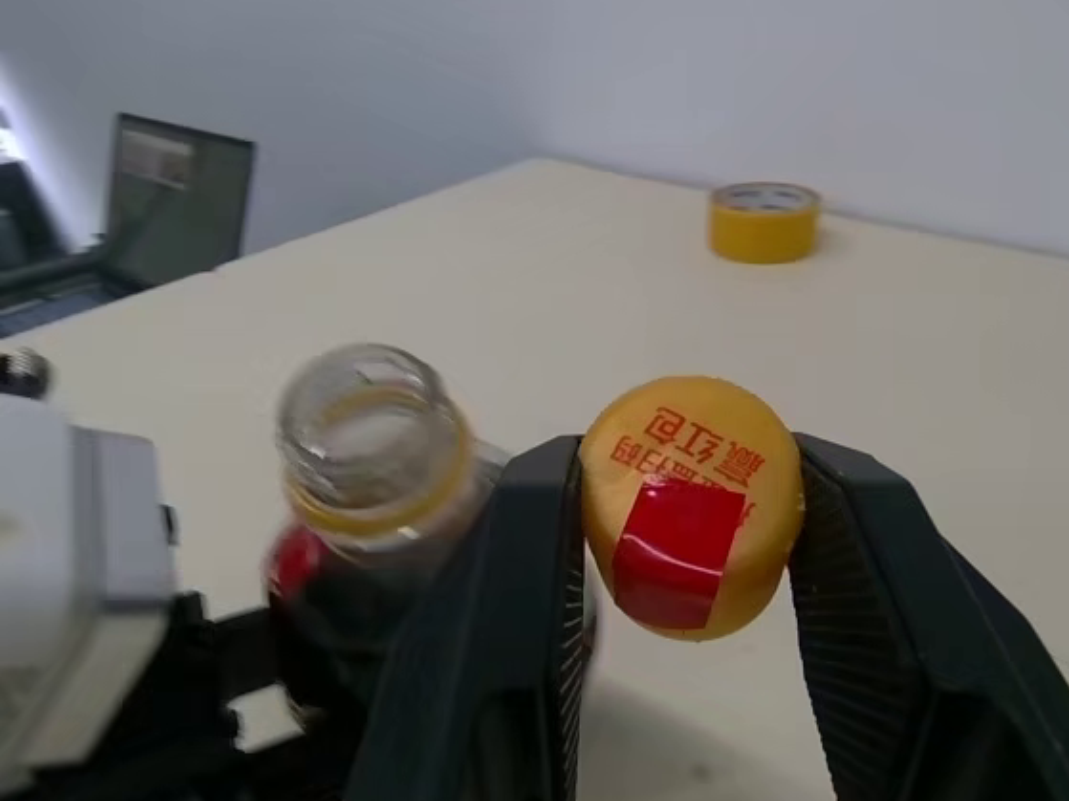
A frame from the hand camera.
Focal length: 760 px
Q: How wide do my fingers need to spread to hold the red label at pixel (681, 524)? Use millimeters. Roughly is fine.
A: 11 mm
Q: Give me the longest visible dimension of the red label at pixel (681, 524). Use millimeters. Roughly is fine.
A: 17 mm
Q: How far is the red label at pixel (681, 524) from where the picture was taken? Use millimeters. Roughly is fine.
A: 81 mm
